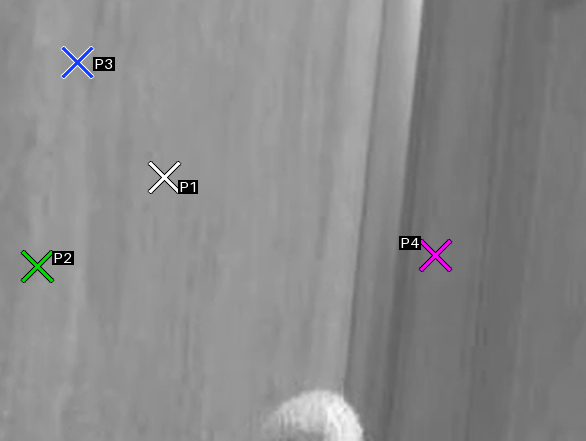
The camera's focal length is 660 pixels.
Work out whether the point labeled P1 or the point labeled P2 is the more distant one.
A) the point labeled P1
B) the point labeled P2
A)
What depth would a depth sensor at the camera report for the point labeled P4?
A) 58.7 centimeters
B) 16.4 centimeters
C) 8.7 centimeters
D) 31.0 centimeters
A)
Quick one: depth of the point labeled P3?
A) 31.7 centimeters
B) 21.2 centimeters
A)
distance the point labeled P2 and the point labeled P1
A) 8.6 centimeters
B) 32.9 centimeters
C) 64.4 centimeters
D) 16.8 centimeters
A)
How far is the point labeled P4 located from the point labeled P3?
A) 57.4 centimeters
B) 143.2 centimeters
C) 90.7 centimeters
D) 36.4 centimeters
D)
